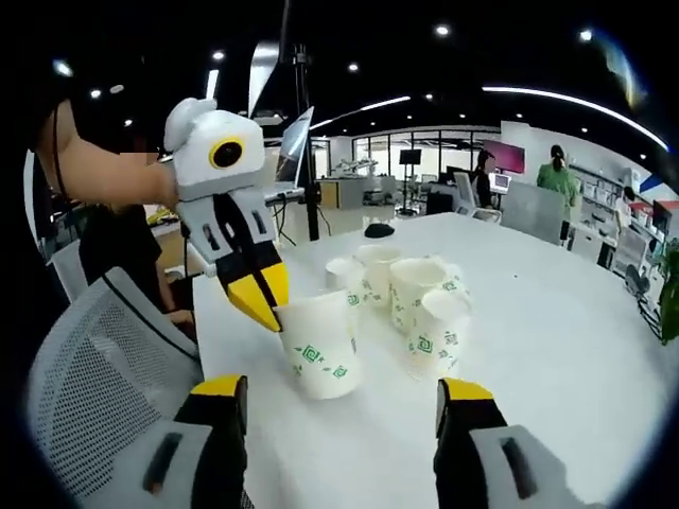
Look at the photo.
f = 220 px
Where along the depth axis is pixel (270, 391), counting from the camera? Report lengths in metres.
0.210 m
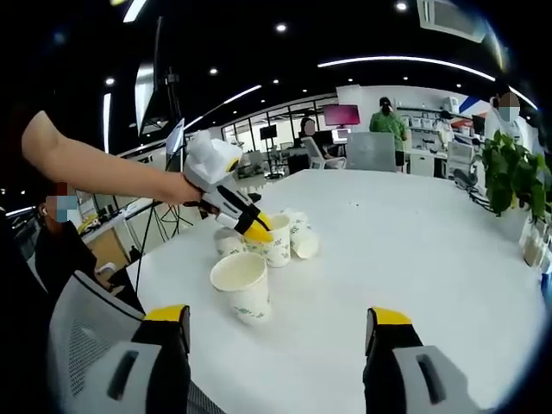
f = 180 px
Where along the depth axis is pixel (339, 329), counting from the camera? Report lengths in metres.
0.202 m
